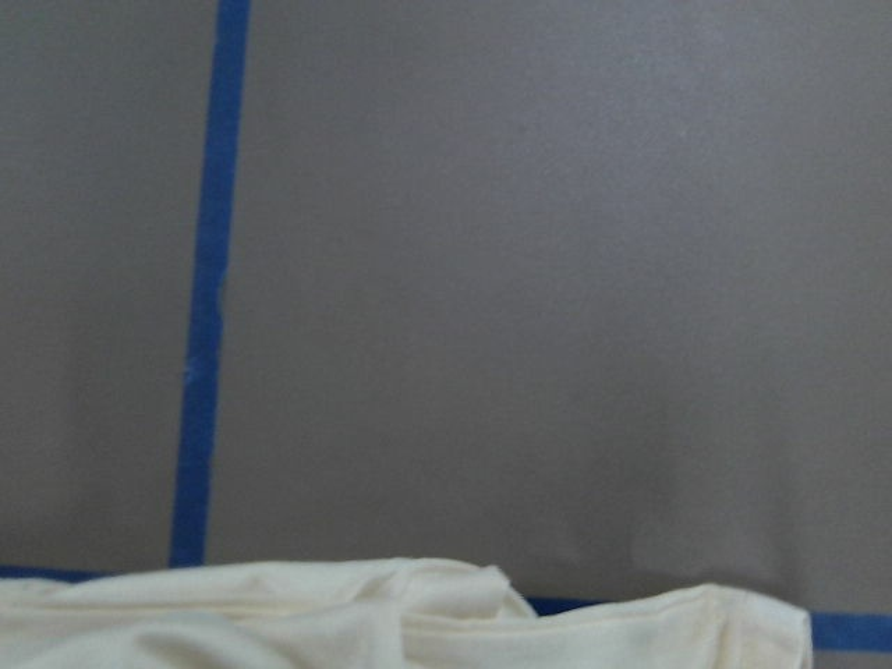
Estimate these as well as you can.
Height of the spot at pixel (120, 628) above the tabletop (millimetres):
20
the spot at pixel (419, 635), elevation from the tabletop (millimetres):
19
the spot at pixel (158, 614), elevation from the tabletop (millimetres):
16
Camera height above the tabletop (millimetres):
182
